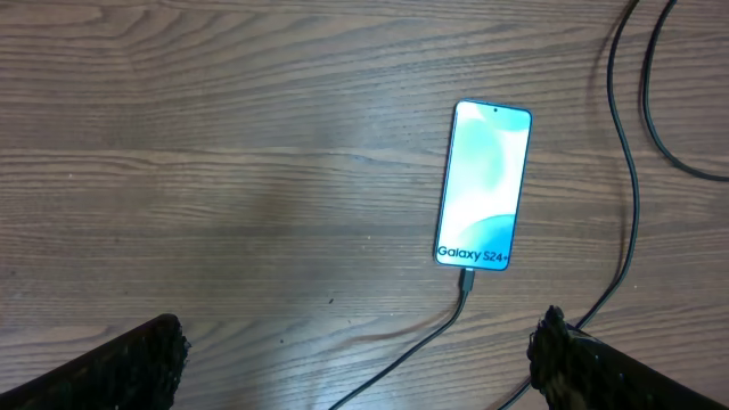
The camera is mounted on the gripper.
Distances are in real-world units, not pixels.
The distance from the spot at (97,163) to the spot at (391,63) is 28.2 cm.
The spot at (613,276) sits 38.5 cm from the camera.
The camera depth at the spot at (268,327) is 35.7 cm.
The spot at (710,71) has a depth from the camera of 37.4 cm.
